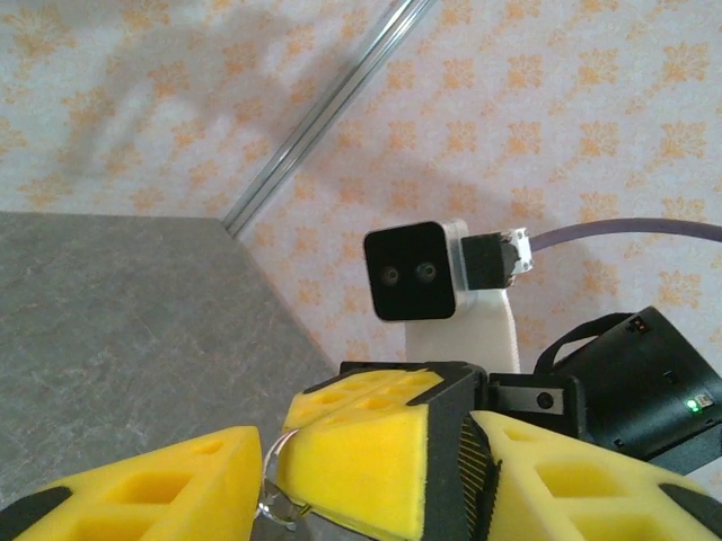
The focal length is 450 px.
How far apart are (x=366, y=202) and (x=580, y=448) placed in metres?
0.693

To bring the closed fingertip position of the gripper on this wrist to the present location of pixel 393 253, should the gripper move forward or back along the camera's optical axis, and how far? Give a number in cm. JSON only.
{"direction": "forward", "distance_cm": 10.3}

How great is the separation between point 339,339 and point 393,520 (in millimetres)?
690

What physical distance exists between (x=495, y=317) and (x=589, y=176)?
514 millimetres

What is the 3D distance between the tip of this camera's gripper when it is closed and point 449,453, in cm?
4.1

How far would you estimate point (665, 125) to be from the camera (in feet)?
1.841

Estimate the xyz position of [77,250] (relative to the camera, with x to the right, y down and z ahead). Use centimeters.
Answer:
(-34.4, -2.6, 54.5)

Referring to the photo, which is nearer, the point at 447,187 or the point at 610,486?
the point at 610,486

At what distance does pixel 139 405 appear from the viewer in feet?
1.520

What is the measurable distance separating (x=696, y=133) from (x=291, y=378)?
2.061 ft

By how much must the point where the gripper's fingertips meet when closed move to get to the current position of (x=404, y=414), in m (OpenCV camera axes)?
(0.012, 0.003, 0.022)

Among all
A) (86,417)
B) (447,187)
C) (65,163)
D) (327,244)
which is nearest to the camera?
(86,417)

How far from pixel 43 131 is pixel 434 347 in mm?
494

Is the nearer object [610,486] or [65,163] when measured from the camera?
[610,486]

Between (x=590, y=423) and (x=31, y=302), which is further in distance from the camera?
(x=31, y=302)

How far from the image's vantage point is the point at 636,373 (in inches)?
7.84

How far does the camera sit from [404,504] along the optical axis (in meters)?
0.108

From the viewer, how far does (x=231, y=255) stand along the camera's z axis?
0.777 m

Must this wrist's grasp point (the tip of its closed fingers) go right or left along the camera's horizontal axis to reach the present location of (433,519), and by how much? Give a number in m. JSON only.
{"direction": "right", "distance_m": 0.019}

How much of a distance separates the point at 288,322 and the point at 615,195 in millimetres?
528

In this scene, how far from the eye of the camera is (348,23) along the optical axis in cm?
64.4

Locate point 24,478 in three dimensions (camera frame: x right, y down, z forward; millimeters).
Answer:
(-265, 166, 352)

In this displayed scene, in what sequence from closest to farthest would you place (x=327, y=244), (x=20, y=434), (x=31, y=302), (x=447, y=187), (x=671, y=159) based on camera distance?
(x=20, y=434), (x=31, y=302), (x=671, y=159), (x=447, y=187), (x=327, y=244)

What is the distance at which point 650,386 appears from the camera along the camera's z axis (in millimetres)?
195

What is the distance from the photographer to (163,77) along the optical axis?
51.8cm

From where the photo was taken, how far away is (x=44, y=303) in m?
0.467

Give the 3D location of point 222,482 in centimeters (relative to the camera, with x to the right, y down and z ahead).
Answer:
(-2.1, 3.4, 7.0)
